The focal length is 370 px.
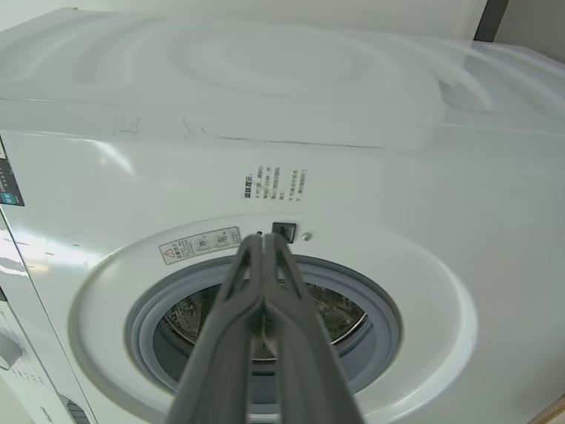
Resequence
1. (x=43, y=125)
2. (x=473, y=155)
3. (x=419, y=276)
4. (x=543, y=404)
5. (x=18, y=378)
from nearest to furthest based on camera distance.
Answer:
1. (x=43, y=125)
2. (x=473, y=155)
3. (x=419, y=276)
4. (x=18, y=378)
5. (x=543, y=404)

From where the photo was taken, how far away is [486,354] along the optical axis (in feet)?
1.500

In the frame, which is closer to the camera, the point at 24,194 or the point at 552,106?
the point at 24,194

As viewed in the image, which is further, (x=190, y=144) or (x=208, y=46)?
(x=208, y=46)

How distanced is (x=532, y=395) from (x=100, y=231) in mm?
626

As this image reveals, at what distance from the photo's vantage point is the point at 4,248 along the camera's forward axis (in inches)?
12.45

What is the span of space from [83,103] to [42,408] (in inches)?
19.36

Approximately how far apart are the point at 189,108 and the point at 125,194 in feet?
0.291

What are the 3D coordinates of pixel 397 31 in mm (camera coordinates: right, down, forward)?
(245, -387, 809)

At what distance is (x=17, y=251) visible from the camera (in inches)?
12.55

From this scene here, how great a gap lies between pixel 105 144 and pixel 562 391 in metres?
0.679

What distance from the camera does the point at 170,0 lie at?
74.1 centimetres

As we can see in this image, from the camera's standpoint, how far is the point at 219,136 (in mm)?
268

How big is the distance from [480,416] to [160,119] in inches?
24.88

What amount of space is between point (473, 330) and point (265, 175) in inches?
12.55

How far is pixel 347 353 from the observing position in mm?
567

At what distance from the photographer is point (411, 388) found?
0.536 m

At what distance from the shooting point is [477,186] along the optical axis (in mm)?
303

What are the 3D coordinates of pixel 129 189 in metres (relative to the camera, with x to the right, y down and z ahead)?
(-0.122, -0.018, 0.283)

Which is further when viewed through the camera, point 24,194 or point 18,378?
point 18,378

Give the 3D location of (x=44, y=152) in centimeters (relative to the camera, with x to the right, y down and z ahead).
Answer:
(-17.6, -4.5, 26.0)

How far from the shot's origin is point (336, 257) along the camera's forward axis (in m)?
0.369

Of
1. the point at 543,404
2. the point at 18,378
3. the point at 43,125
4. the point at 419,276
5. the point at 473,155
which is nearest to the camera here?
the point at 43,125
